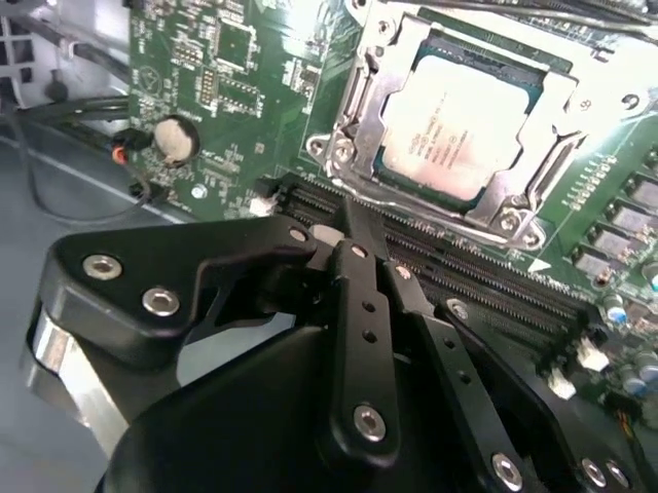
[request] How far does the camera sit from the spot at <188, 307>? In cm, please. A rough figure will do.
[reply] 7 centimeters
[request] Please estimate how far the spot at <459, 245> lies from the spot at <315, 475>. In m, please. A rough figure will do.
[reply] 0.13 meters
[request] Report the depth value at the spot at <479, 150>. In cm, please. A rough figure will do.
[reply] 15 centimeters
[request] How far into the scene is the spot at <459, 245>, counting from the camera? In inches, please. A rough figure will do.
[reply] 7 inches
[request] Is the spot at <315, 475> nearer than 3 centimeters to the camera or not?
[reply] no
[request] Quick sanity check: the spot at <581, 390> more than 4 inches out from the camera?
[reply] yes
